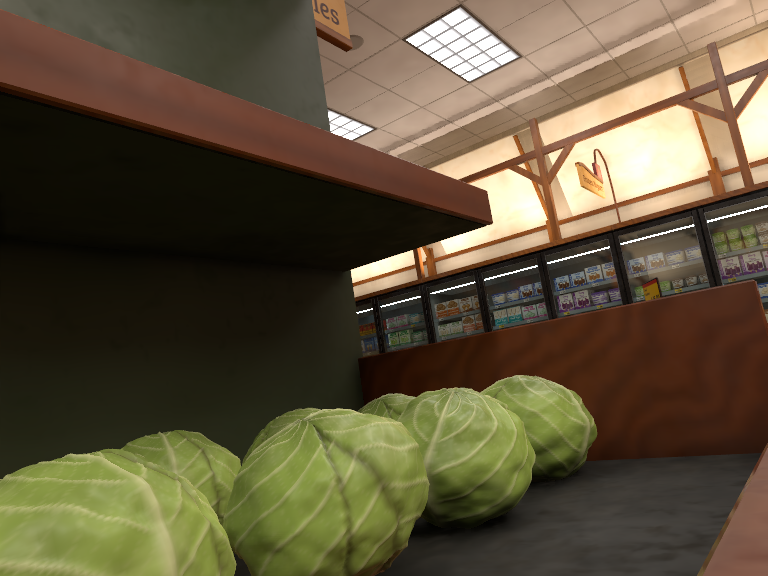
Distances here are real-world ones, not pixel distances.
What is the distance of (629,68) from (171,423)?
6.84 metres

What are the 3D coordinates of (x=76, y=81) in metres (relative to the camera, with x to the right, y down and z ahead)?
(-0.213, -0.143, 0.402)

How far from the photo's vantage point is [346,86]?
582.9cm

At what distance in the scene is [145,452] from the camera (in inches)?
20.56

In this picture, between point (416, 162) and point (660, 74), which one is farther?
point (416, 162)

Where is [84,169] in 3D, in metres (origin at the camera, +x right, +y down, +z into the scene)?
(-0.255, -0.101, 0.495)

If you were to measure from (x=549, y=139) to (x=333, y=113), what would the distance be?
244.9 cm

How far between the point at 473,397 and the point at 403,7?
15.813 feet

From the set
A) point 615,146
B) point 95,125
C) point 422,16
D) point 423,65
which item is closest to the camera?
point 95,125

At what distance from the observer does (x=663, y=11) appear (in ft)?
17.61

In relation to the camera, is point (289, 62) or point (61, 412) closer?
point (61, 412)

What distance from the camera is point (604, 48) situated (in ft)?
19.20

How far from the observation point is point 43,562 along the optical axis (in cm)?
22.9

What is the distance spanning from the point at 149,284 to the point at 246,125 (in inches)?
12.91

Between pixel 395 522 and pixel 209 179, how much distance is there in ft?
1.17

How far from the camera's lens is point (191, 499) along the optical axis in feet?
0.96

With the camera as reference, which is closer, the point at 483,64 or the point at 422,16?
the point at 422,16

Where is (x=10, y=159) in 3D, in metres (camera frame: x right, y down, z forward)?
(-0.295, -0.101, 0.458)

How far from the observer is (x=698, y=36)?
5904 mm

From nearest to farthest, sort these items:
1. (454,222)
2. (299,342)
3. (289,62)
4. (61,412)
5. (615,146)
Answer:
(61,412)
(454,222)
(299,342)
(289,62)
(615,146)

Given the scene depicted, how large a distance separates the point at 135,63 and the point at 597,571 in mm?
489

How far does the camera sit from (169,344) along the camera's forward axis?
2.489ft

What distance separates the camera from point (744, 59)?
17.818 feet
